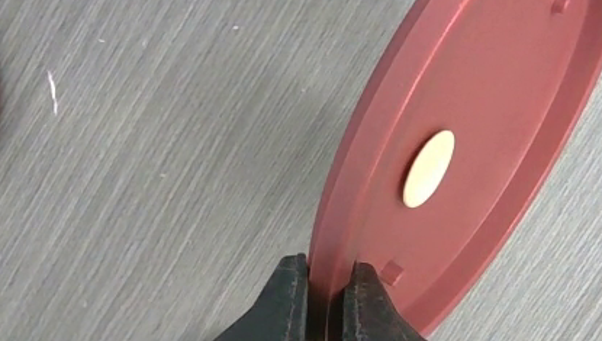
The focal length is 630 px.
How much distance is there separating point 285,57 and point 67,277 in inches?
7.33

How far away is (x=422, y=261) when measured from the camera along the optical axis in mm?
187

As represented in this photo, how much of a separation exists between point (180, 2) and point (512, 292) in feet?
0.86

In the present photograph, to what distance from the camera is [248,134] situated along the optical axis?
37.4 cm

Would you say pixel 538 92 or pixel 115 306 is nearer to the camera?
pixel 538 92

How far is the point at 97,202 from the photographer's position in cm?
38.0

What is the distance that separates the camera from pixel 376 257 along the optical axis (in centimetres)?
15.5

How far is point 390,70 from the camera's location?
10.7cm

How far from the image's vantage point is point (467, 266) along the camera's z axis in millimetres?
211

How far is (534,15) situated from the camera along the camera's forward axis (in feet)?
0.53

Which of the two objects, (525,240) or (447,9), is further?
(525,240)

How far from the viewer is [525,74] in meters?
0.18

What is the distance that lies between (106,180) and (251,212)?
0.09m

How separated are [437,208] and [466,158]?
0.052ft

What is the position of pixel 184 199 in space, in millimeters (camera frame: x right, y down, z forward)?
(-68, 18, 378)

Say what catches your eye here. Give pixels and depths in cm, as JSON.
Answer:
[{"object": "flat red inner lid", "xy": [488, 92], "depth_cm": 16.1}]

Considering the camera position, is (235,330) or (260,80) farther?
(260,80)

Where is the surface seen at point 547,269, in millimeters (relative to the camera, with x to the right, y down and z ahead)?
(150, 60, 370)
